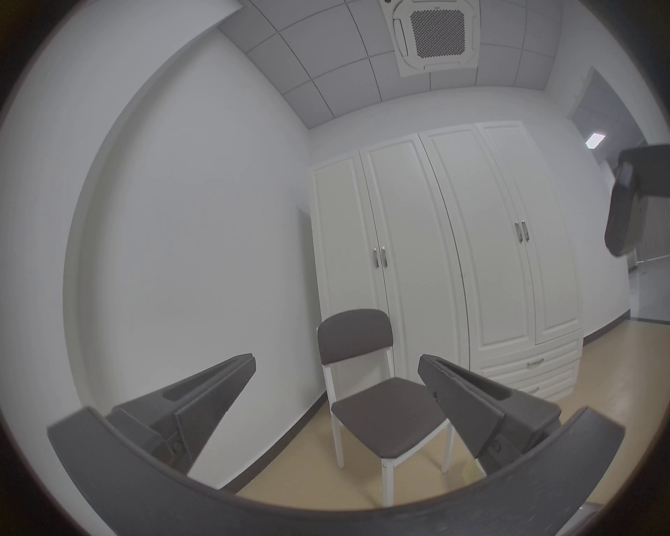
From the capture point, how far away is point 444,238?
0.835 m

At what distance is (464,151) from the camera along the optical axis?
31.37 inches

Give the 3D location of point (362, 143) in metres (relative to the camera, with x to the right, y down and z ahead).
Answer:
(0.295, -1.304, 1.641)

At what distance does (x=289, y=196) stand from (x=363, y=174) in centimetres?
62.5

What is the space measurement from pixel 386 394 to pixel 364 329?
0.296 metres

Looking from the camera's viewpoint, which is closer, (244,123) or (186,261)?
(186,261)

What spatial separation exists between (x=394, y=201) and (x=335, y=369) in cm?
102.6

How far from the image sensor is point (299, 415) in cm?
96.6

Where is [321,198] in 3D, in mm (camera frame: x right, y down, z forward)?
(-81, -457, 1132)

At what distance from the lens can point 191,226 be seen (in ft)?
2.010

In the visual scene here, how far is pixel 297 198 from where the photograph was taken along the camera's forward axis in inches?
58.12

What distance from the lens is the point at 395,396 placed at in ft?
2.013

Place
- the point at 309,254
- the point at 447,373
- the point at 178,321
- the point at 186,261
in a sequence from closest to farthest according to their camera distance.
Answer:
the point at 447,373 < the point at 178,321 < the point at 186,261 < the point at 309,254

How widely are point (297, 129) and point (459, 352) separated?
2402 millimetres

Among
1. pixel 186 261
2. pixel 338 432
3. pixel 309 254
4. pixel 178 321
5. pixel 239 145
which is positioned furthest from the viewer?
pixel 309 254

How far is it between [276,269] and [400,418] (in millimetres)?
980

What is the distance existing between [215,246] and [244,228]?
223mm

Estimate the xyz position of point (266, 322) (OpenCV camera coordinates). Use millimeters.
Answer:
(-370, 296, 930)

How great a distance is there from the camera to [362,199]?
3.358ft

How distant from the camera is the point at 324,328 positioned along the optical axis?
0.719 meters

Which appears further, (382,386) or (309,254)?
(309,254)

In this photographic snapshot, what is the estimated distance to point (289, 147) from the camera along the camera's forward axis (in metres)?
1.462

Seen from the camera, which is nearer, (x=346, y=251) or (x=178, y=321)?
(x=178, y=321)
